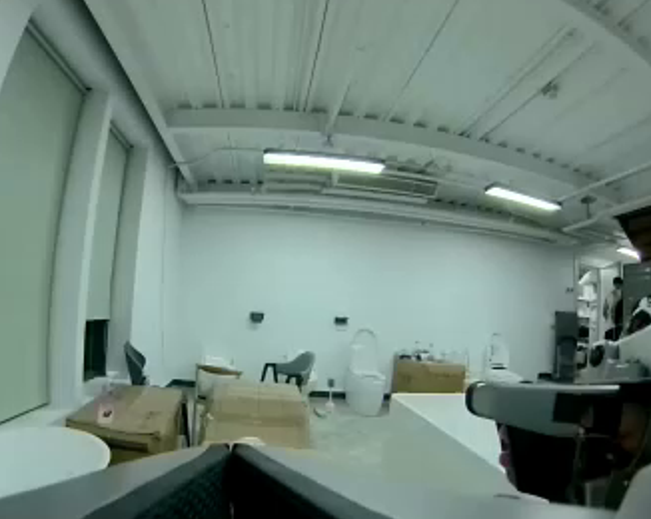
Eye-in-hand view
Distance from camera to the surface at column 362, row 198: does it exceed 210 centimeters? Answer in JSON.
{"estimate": true}
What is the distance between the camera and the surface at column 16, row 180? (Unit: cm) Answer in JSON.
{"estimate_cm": 102}
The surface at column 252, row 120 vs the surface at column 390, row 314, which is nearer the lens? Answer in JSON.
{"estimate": "surface at column 252, row 120"}
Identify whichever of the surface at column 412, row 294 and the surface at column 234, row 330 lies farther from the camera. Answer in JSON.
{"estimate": "surface at column 412, row 294"}
